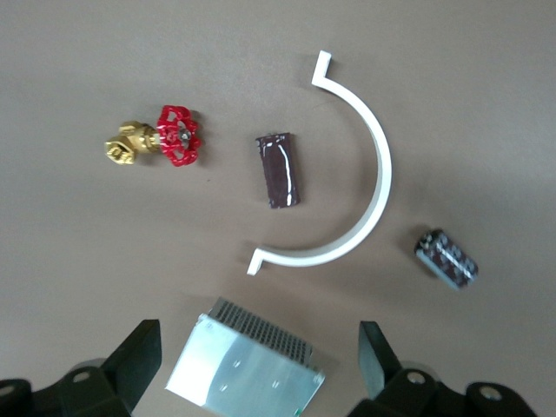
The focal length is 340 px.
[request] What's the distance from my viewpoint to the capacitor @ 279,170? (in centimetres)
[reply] 29.0
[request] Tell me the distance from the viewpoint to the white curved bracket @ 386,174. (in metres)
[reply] 0.274
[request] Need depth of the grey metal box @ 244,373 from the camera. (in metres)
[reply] 0.320
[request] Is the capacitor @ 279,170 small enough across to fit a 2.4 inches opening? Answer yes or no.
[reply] yes
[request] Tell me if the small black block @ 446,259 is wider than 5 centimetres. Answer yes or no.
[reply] no
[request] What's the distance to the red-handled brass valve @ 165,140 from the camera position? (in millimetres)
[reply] 264
